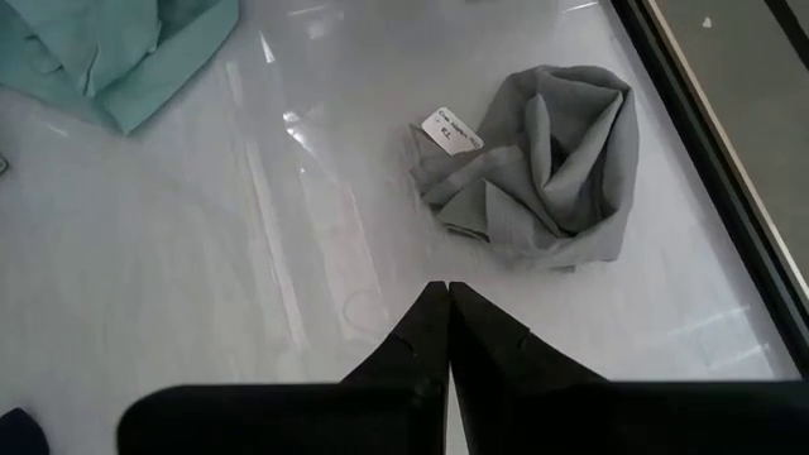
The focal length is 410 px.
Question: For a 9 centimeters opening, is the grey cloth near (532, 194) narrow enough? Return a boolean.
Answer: False

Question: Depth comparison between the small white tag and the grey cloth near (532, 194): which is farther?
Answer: The small white tag.

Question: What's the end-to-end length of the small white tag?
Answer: 4.5 centimeters.

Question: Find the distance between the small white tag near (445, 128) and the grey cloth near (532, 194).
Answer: 10.1 centimeters.

